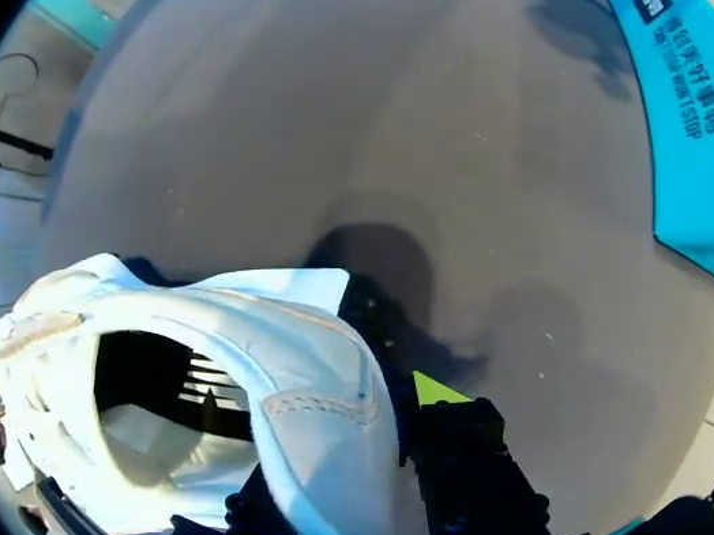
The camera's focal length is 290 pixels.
* **camera depth of the surface at <517, 439>:** 15.1 centimetres
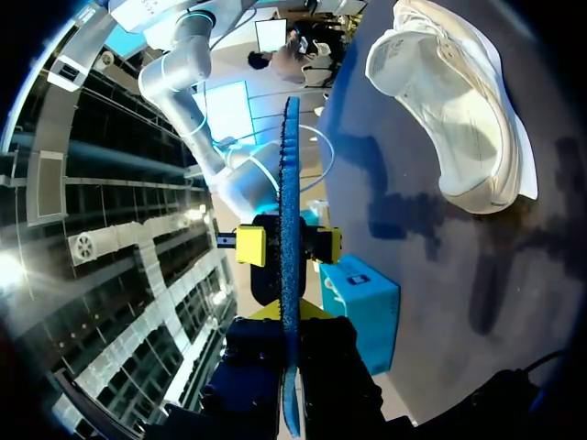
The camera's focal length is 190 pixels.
* **camera depth of the insole at pixel <291, 211>:** 7.2 centimetres
